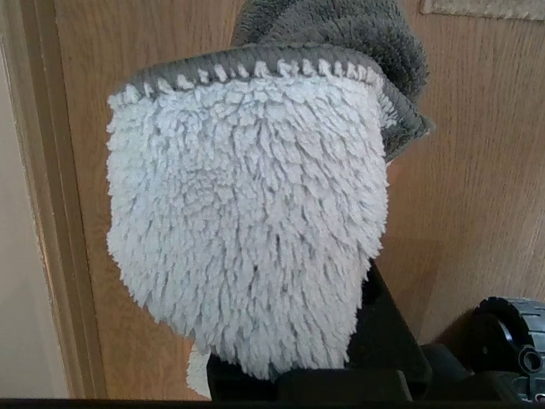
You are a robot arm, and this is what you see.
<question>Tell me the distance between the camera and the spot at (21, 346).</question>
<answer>41.7 cm</answer>
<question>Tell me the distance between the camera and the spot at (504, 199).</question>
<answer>48.9 cm</answer>
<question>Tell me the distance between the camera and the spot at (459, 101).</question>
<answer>44.2 cm</answer>
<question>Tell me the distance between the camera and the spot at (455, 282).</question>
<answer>53.6 cm</answer>
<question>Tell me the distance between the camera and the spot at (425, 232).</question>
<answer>50.7 cm</answer>
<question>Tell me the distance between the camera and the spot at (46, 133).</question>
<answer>40.5 cm</answer>
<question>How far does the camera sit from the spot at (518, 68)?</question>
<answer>42.7 cm</answer>
